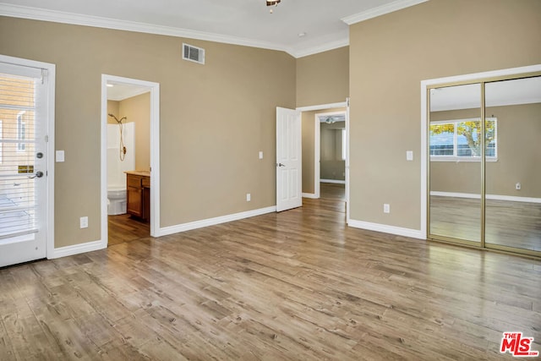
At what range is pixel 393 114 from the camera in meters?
4.50

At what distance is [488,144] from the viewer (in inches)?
151

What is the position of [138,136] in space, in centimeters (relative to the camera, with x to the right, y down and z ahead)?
(-291, -97, 668)

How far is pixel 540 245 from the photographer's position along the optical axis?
3561mm

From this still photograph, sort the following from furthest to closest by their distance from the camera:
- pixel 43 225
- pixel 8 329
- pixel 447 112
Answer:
1. pixel 447 112
2. pixel 43 225
3. pixel 8 329

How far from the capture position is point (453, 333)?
2020 mm

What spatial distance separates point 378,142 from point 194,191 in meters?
2.98

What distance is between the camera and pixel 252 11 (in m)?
4.24

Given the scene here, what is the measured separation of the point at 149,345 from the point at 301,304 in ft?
3.73

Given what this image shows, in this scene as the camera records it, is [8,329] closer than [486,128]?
Yes

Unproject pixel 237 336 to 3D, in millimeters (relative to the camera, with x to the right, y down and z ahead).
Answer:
(-216, 1034, 2020)

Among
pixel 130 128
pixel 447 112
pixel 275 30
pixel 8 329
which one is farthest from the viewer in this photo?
pixel 130 128

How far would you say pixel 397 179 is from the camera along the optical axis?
4.49 meters

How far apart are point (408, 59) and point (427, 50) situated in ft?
0.82

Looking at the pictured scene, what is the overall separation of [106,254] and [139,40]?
2846 mm

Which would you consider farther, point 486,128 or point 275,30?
point 275,30

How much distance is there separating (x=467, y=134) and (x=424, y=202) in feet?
3.44

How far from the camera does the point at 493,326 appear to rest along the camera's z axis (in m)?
2.11

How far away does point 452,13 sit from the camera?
391 cm

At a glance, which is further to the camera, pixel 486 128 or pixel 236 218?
pixel 236 218

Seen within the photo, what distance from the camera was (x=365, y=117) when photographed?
480cm

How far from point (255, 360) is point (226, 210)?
371cm

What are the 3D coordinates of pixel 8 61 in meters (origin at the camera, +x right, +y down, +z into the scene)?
(-2.72, -1.24, 3.15)
